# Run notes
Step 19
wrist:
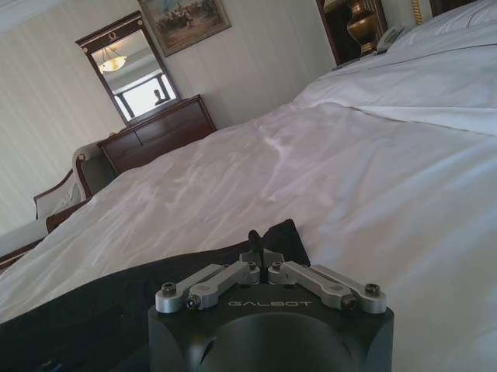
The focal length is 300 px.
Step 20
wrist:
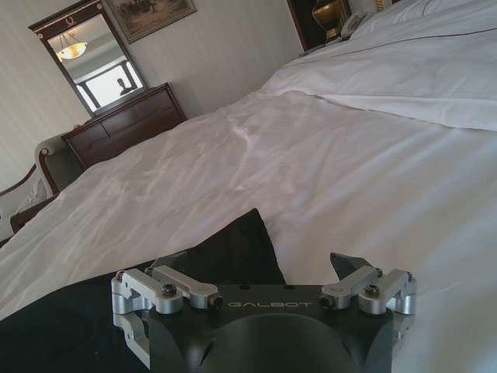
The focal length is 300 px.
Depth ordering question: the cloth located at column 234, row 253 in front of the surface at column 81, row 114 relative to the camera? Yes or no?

Yes

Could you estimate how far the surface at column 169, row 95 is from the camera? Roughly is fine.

The estimated depth of the surface at column 169, row 95 from the camera is 3.0 m.

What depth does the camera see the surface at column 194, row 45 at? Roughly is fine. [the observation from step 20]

The surface at column 194, row 45 lies at roughly 3.3 m from the camera.

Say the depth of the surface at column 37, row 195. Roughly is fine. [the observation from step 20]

Looking through the camera, the surface at column 37, row 195 is about 2.9 m away.

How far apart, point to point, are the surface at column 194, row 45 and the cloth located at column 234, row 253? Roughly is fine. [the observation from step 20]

From the surface at column 194, row 45 to the cloth located at column 234, row 253 it is 3.4 m.

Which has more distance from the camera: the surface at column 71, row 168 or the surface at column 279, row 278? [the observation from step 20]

Looking at the surface at column 279, row 278 and the surface at column 71, row 168, the one further back is the surface at column 71, row 168.

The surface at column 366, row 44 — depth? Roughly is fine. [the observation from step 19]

Seen from the camera, the surface at column 366, row 44 lies at a depth of 2.3 m.

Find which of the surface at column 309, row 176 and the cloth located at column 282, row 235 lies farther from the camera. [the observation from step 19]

Of the surface at column 309, row 176 and the cloth located at column 282, row 235, the one with the larger depth is the surface at column 309, row 176.

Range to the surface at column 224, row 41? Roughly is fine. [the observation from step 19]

From the lens, the surface at column 224, row 41 is about 3.3 m away.

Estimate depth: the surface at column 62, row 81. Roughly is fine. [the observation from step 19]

From the lens, the surface at column 62, row 81 is about 3.3 m away.

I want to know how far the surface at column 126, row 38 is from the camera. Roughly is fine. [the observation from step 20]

The surface at column 126, row 38 sits 3.2 m from the camera.

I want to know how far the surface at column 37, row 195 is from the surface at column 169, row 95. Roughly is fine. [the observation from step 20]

The segment joining the surface at column 37, row 195 and the surface at column 169, row 95 has a length of 1.6 m.

